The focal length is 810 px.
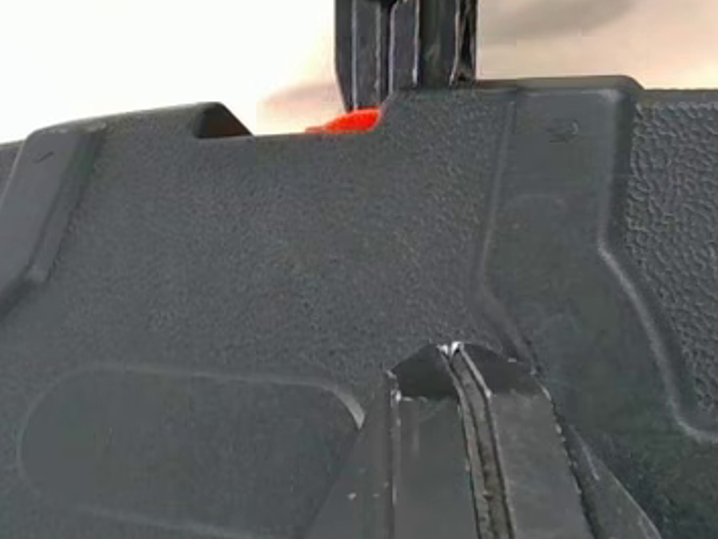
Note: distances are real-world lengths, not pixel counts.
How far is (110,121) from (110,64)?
104mm

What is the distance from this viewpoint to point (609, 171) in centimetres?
12.1

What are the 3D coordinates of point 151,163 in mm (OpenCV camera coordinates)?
(-41, -21, 165)

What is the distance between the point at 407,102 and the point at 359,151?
1.2cm

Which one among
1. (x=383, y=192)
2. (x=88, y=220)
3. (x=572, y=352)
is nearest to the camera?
(x=572, y=352)

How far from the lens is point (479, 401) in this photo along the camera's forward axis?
7.4 cm

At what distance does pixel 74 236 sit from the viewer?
16.4cm

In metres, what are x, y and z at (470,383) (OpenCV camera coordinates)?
(0.011, 0.011, 0.077)

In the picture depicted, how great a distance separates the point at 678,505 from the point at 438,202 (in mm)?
60

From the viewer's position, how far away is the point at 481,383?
0.252 ft

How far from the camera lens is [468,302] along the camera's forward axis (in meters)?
0.12

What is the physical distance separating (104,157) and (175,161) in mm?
17

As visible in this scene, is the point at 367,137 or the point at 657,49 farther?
the point at 657,49

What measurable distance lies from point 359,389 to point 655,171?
54 mm

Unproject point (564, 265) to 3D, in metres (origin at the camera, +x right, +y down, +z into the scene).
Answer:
(0.029, 0.000, 0.115)

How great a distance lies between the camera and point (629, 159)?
0.12m

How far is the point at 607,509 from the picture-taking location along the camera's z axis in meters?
0.07

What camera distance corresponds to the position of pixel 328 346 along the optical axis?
11.9cm

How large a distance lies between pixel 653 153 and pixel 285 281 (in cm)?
6.0

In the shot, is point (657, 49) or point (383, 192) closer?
point (383, 192)

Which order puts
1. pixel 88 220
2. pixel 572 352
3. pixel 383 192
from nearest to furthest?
pixel 572 352
pixel 383 192
pixel 88 220

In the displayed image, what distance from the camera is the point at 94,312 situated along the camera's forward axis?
14.9cm
